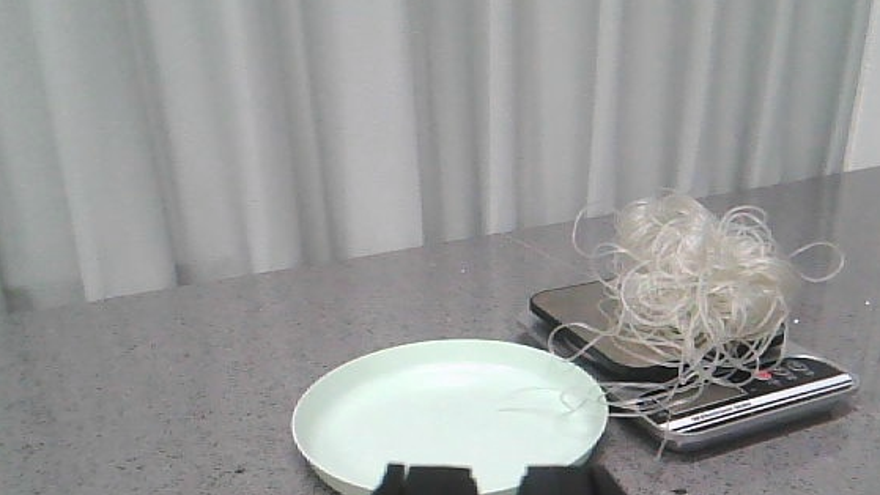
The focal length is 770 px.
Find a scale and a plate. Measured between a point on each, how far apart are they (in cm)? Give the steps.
Scale: pixel (798, 385), depth ≈ 47.3 cm
Plate: pixel (493, 409), depth ≈ 48.5 cm
Gap in the image plane ≈ 18.7 cm
Depth gap = 48.5 − 47.3 = 1.2 cm
Distance = √(gap in the image plane² + depth gap²) = √(18.7² + 1.2²) = 18.7 cm
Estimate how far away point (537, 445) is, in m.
0.445
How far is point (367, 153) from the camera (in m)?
0.778
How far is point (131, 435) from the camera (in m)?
0.477
